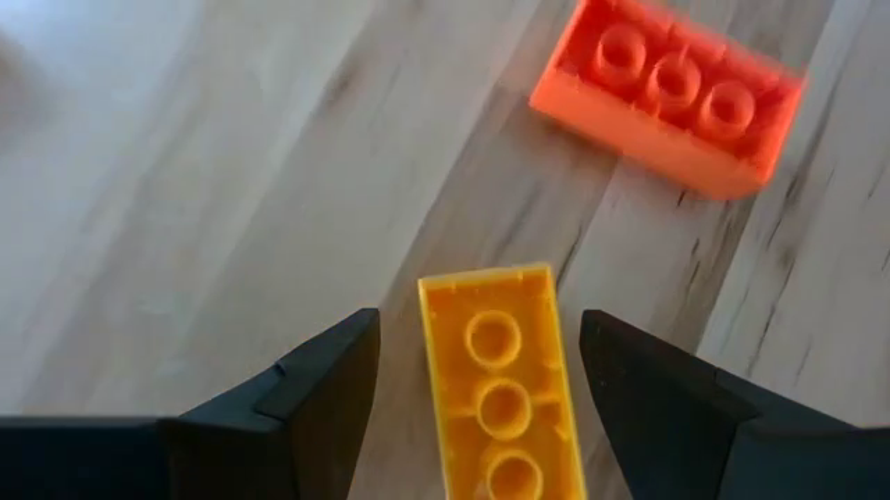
I need to move sideways to line up with the yellow-orange studded plastic brick @ x=502, y=385, and the move is 0.2cm right.
